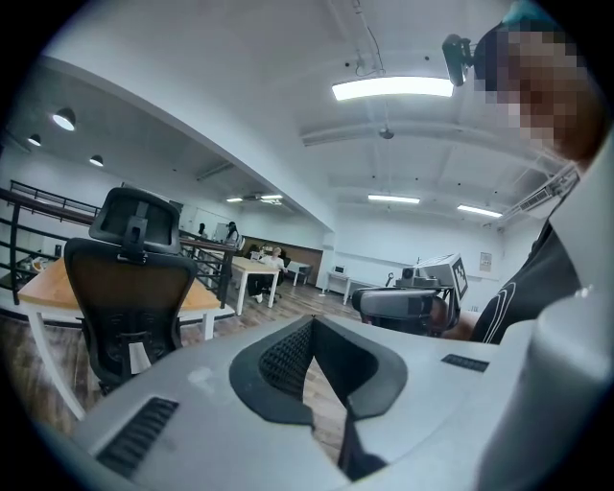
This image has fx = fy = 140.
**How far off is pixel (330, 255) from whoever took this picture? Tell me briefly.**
Estimated at 5.00 metres.

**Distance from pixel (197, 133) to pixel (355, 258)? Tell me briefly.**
I get 4.80 metres.

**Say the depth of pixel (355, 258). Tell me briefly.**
Roughly 4.65 metres.

